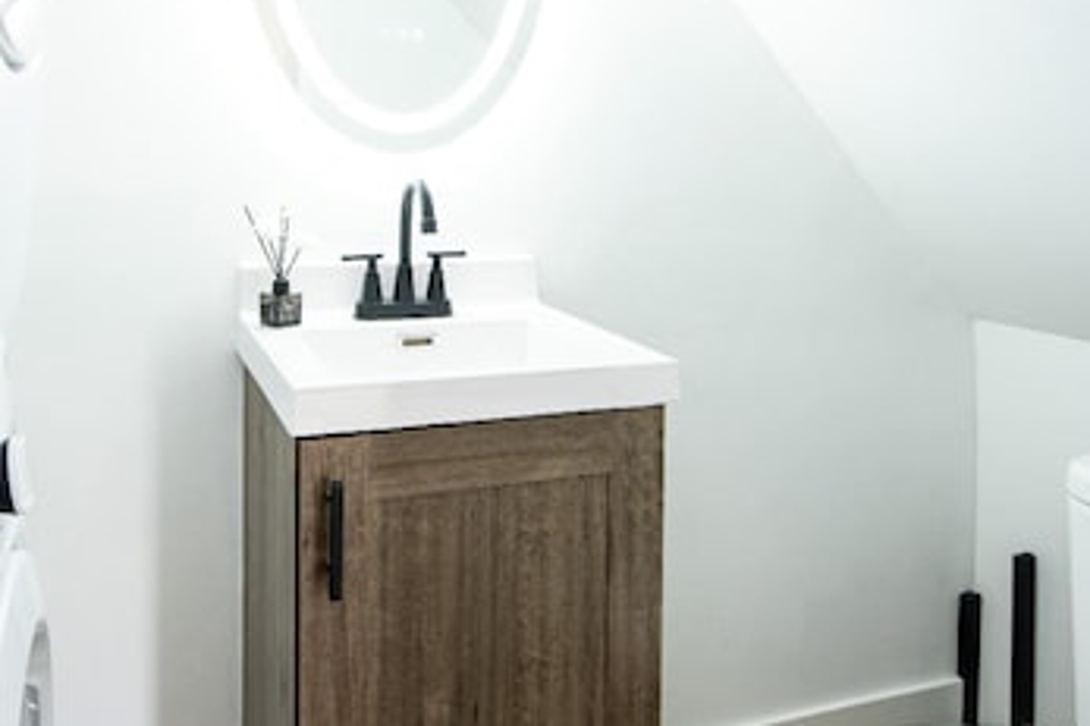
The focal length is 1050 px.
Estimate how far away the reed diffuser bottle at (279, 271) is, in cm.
166.3
